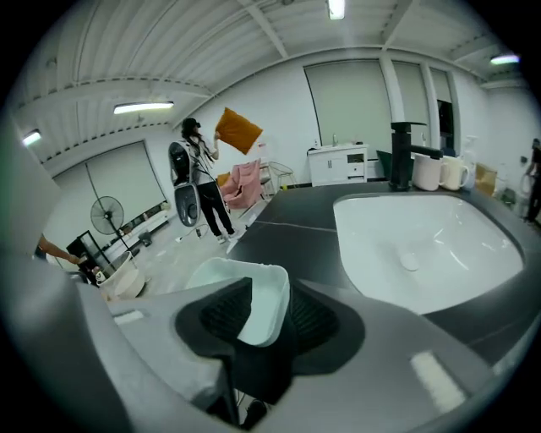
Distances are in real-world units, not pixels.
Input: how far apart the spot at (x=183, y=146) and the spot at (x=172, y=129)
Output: 3.94 metres
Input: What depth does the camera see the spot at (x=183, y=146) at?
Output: 0.96 metres
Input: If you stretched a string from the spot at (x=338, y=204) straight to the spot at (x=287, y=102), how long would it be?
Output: 2.92 metres
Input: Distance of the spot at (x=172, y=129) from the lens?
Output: 3.06 metres
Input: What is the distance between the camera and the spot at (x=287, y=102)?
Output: 2.07 metres
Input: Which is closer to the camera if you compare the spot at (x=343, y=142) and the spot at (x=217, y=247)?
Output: the spot at (x=217, y=247)
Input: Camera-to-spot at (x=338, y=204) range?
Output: 0.30 metres
